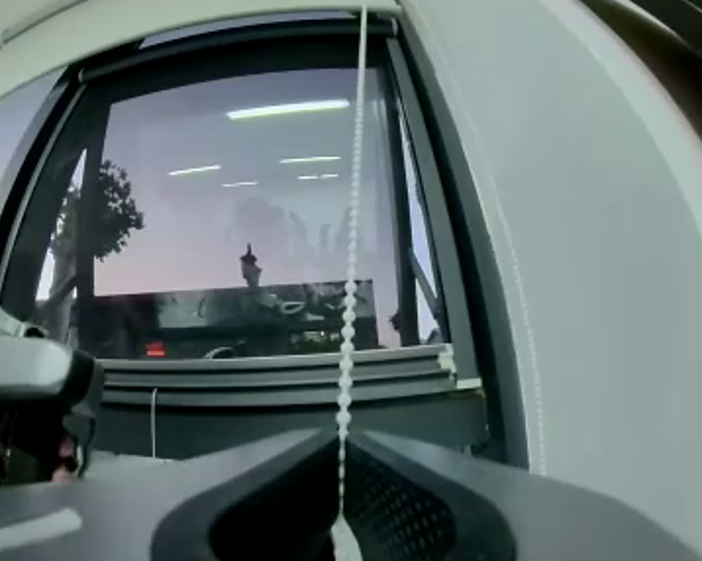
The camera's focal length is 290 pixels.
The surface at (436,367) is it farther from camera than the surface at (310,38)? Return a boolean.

false

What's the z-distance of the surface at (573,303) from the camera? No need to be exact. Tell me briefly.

9 inches, roughly.

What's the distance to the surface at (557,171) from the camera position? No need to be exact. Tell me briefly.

Somewhere near 10 inches.

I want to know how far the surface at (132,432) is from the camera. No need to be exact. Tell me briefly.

Around 12 inches.

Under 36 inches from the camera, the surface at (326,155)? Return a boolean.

true

